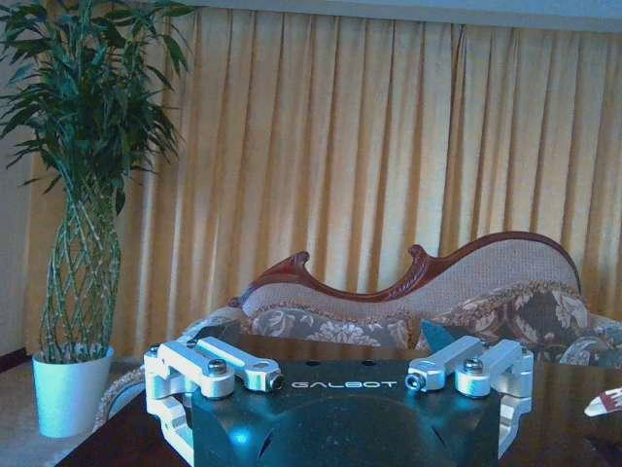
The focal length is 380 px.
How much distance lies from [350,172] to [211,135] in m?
0.913

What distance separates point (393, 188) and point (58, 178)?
182.7 cm

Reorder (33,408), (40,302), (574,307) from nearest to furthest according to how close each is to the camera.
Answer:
(574,307) → (33,408) → (40,302)

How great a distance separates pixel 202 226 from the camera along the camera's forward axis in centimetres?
245.5

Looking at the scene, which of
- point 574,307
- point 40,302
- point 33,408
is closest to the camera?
point 574,307

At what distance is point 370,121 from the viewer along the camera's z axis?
7.857 feet

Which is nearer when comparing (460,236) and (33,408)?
(33,408)

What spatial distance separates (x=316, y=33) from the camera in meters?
2.398

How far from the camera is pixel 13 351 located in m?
2.391

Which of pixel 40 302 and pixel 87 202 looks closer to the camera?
pixel 87 202

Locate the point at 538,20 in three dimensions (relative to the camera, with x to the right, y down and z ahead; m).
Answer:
(1.342, -1.287, 2.258)

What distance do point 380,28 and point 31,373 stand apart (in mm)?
2990

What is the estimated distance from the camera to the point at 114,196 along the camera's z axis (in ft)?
6.434

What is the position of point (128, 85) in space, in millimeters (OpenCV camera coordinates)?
(-867, -717, 1788)

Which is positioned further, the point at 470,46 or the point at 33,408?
the point at 470,46

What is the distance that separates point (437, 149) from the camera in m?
2.358

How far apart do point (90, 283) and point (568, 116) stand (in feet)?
9.435

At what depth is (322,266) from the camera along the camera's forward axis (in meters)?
2.441

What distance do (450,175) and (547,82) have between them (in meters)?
0.849

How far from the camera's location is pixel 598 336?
4.815 feet

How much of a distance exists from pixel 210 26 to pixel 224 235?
1.329 m

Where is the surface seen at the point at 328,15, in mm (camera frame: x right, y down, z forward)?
(94, -1397, 2390)

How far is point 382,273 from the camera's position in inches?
95.18
